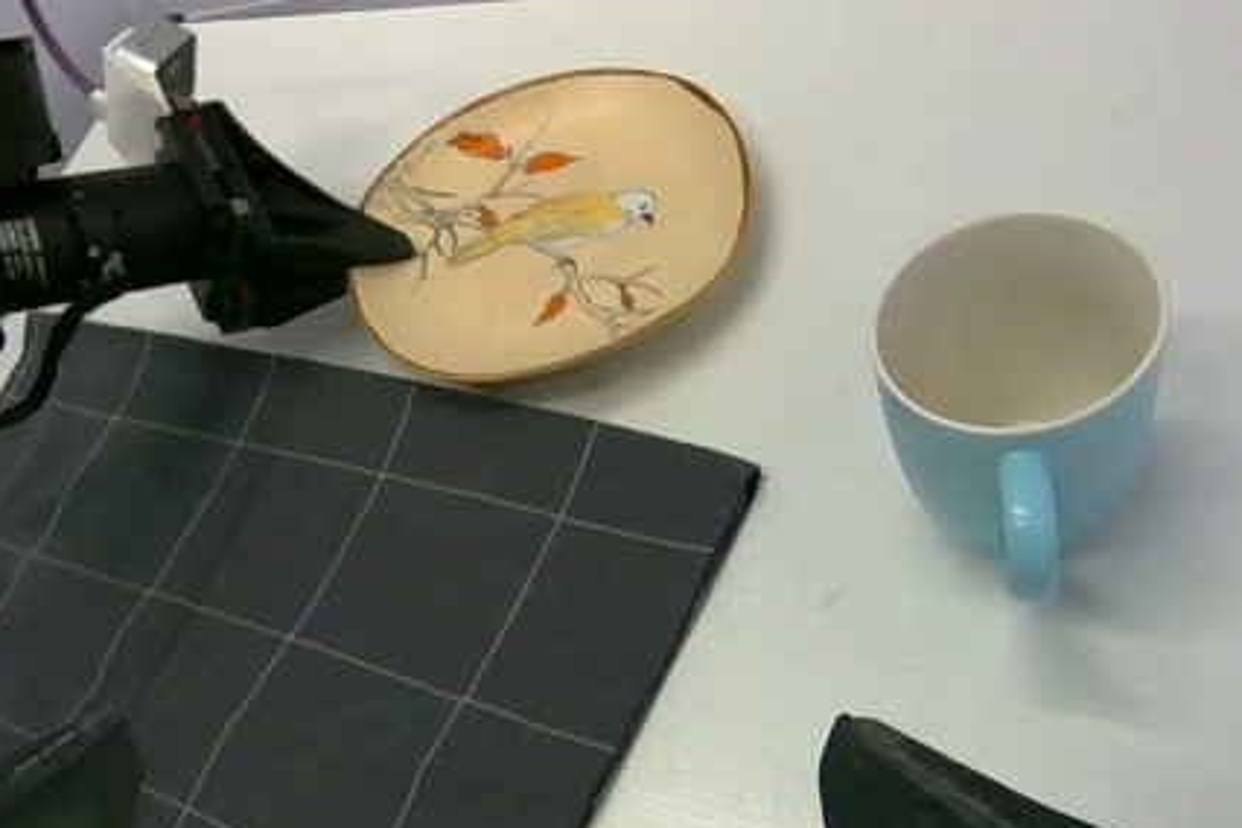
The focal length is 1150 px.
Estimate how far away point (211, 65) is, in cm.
79.1
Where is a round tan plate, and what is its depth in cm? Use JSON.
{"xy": [569, 211], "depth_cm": 56.2}
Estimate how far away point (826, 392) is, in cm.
46.7
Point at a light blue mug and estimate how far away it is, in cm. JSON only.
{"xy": [1021, 327], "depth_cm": 37.9}
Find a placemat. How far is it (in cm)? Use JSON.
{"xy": [380, 610], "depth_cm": 50.7}
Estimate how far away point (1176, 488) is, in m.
0.392
